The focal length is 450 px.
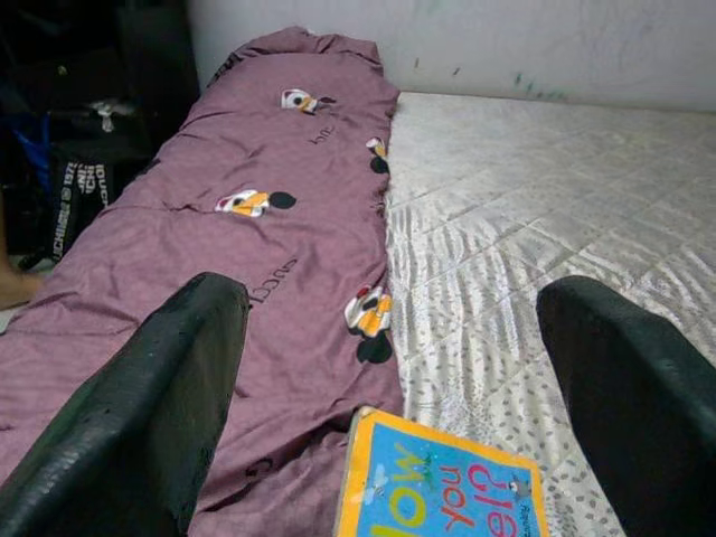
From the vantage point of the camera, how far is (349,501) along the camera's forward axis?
1.160ft

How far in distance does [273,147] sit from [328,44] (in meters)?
0.497

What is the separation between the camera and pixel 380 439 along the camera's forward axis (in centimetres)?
40.0

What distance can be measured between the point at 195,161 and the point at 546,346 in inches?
34.48

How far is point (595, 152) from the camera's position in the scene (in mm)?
1041

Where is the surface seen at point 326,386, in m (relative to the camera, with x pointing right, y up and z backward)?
(-0.033, -0.125, -0.469)

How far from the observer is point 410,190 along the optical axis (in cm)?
85.6

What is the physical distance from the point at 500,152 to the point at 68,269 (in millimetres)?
853

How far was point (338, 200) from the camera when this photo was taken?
2.529ft

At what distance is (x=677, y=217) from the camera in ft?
2.710

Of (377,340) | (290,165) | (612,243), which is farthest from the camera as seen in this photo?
(290,165)

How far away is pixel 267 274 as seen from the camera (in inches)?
24.07

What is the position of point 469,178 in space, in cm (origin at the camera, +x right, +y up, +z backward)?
(22.1, 17.1, -90.8)

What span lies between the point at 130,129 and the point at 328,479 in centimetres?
105.0

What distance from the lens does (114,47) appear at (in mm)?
996

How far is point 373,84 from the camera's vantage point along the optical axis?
1.158 m

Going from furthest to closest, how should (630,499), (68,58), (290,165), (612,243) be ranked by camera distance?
(68,58)
(290,165)
(612,243)
(630,499)

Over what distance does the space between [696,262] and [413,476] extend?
2.013ft

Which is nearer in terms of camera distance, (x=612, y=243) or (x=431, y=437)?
(x=431, y=437)

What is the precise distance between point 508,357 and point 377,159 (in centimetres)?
48.3

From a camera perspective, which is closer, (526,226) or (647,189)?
(526,226)

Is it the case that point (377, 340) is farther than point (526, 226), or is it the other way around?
point (526, 226)

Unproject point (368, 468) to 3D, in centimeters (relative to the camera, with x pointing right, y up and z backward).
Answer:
(0.9, -16.9, -37.9)
